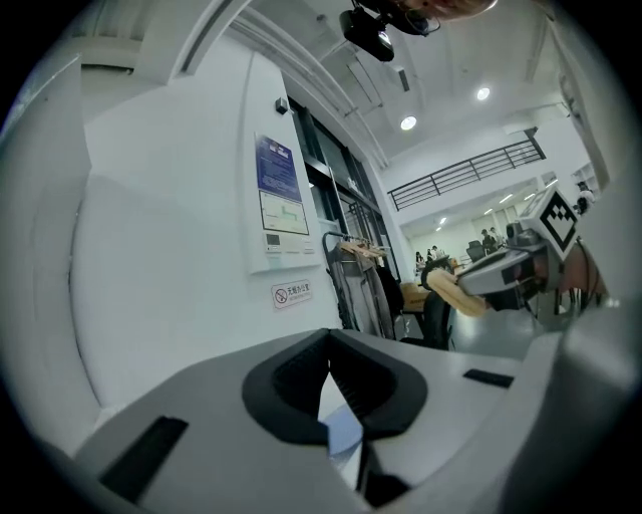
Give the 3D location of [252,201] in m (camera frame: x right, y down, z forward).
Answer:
(-0.305, -0.245, 0.608)

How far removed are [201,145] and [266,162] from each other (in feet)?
1.130

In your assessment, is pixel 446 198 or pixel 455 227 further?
pixel 455 227

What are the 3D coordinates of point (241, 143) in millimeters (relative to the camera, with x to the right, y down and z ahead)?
(-430, -608, 639)

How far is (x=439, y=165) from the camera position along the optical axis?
138.82 inches

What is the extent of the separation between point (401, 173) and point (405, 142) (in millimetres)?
1086

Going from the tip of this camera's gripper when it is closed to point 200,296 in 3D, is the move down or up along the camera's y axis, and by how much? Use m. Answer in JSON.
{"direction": "down", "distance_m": 0.073}

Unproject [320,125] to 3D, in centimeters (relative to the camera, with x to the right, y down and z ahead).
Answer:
(-3.1, -285.1, 268.7)

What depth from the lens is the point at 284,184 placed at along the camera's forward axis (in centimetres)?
79.5

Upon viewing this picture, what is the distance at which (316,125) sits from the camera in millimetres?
2616

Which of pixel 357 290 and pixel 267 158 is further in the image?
pixel 357 290

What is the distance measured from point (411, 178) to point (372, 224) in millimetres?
2796

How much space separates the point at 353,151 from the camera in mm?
3599

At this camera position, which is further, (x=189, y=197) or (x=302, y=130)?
(x=302, y=130)

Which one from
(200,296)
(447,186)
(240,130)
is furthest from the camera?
(447,186)

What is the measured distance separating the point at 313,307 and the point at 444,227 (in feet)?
20.671

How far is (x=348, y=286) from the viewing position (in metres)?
1.040

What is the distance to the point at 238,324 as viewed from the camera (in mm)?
468

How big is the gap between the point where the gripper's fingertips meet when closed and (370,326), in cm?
103.5

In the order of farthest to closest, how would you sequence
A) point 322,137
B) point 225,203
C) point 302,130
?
point 322,137 → point 302,130 → point 225,203

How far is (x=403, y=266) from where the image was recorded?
3.784 metres

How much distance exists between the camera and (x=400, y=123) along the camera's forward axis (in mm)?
3243

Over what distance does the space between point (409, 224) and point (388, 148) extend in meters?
2.659

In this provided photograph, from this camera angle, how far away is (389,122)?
326.8 cm

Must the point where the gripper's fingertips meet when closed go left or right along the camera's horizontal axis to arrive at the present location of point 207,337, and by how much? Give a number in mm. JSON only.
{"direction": "left", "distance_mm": 366}

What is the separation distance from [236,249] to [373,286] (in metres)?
0.912

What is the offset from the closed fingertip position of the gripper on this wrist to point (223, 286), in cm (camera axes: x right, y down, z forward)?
(-35.1, 5.0, 35.7)
